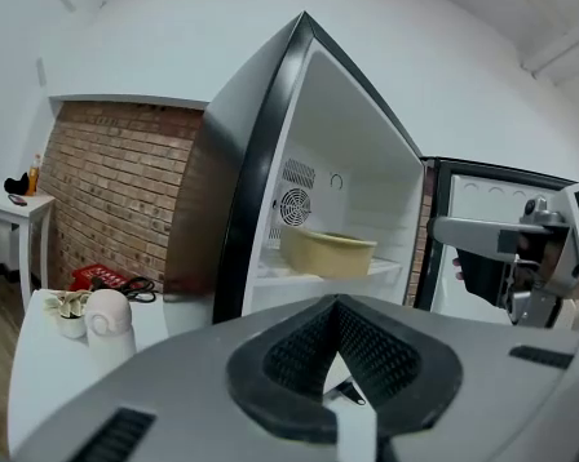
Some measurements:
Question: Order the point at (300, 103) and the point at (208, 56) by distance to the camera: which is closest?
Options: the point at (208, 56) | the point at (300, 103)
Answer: the point at (300, 103)

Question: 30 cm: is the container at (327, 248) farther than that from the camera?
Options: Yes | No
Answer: No

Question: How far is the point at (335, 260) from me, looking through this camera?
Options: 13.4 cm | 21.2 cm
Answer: 21.2 cm

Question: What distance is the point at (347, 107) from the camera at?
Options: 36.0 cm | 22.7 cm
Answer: 22.7 cm

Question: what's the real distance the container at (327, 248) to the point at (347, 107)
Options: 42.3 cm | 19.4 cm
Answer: 19.4 cm

